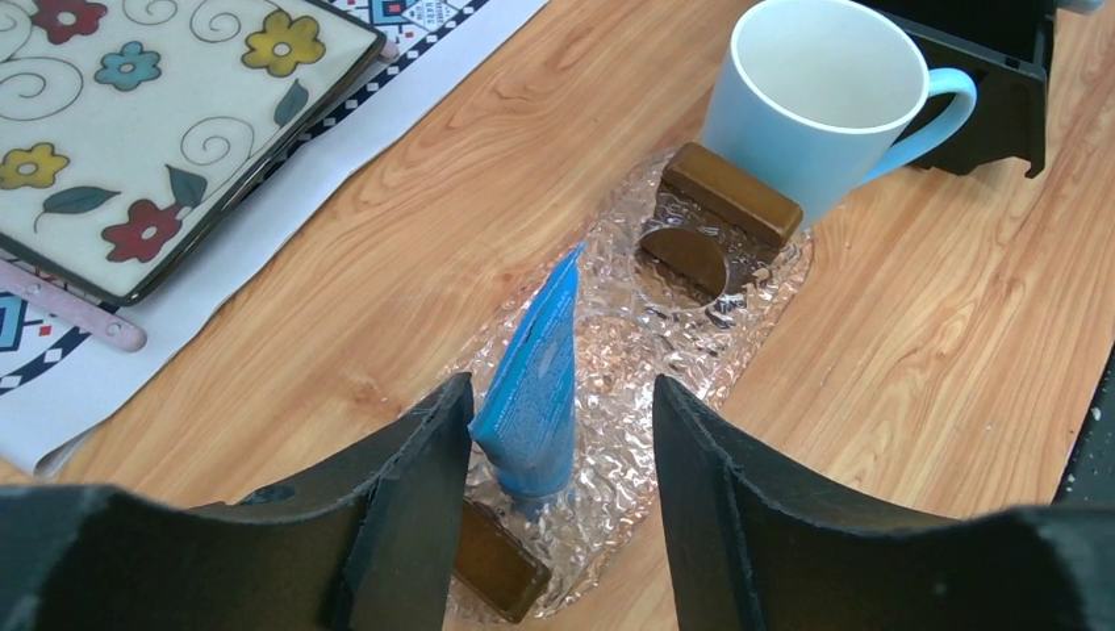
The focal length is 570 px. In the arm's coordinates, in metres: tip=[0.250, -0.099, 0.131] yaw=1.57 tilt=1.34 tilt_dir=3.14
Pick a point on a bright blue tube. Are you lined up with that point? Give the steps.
Bright blue tube: at (533, 388)
Spot straight below the gripper: (562, 387)
Gap right in the picture: about -0.006 m
Gap up in the picture: about -0.010 m
Picture right, in the arm's axes = (cos(yaw), sin(yaw)) = (cos(1.57), sin(1.57)) = (0.001, 1.000)
Picture up, in the arm's axes = (-sin(yaw), cos(yaw)) = (-1.000, 0.001)
Move = gap right * picture right + gap up * picture up = -0.006 * (0.001, 1.000) + (-0.010) * (-1.000, 0.001) = (0.010, -0.006) m
New position = tip + move = (0.250, -0.099) + (0.010, -0.006) = (0.260, -0.105) m
Length of the move = sqrt(0.010^2 + (-0.006)^2) = 0.012 m
Lined up (within 0.02 m)? 0.012 < 0.02, so yes
